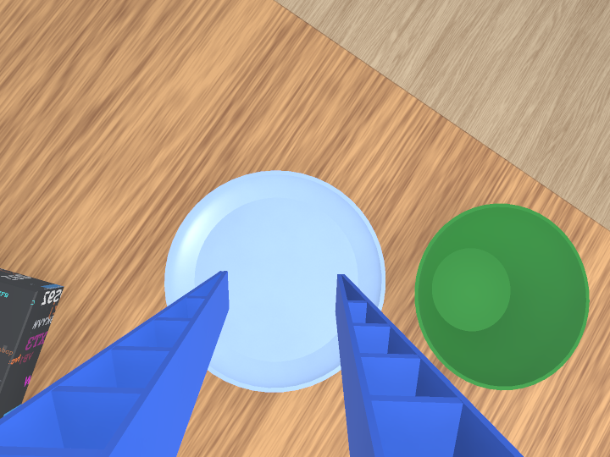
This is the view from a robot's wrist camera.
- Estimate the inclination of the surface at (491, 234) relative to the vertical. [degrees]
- 37 degrees
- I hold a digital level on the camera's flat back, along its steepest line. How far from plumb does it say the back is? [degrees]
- 83 degrees
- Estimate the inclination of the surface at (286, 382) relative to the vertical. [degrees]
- 55 degrees
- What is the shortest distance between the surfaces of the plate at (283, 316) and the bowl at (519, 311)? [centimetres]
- 2.3 cm
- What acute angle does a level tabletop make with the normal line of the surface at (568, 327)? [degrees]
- 30 degrees
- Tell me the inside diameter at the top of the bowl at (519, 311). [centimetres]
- 11.3 cm
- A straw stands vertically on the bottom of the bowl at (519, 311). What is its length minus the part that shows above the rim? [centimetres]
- 3.8 cm
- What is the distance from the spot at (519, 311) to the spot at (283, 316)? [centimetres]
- 17.1 cm
